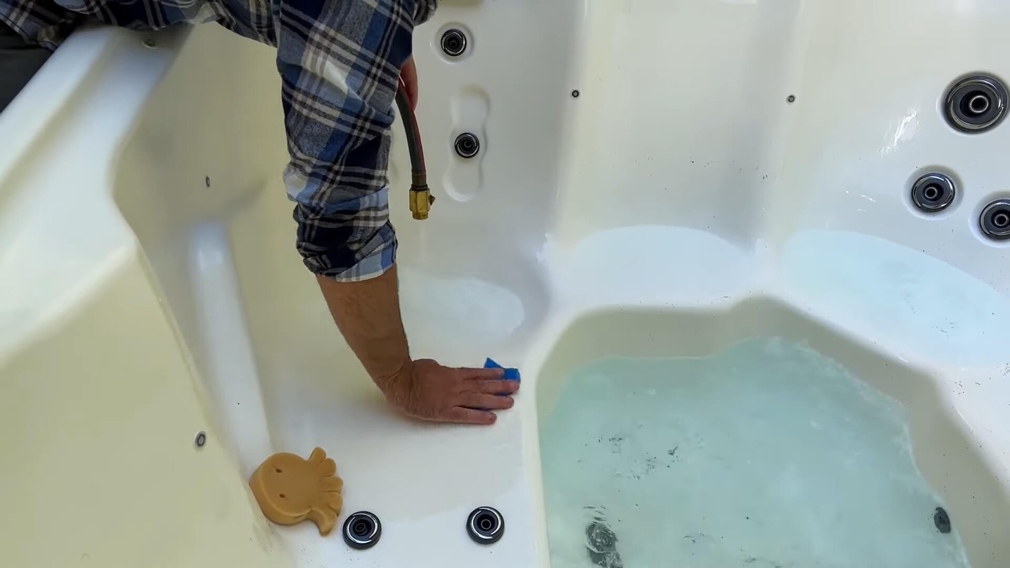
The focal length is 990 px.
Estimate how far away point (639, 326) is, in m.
1.66
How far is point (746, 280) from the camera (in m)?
1.70
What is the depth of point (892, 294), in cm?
167.8
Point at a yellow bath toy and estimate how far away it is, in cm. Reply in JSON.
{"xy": [299, 489], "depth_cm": 128.9}
